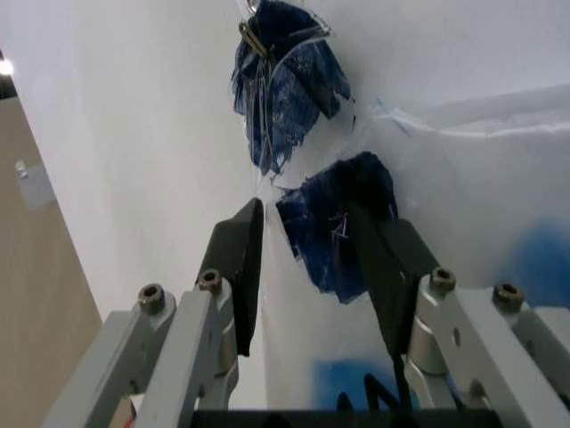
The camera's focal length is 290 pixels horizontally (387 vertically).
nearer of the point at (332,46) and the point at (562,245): point at (562,245)
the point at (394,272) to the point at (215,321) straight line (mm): 53
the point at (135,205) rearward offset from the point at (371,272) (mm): 237
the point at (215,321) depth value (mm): 77
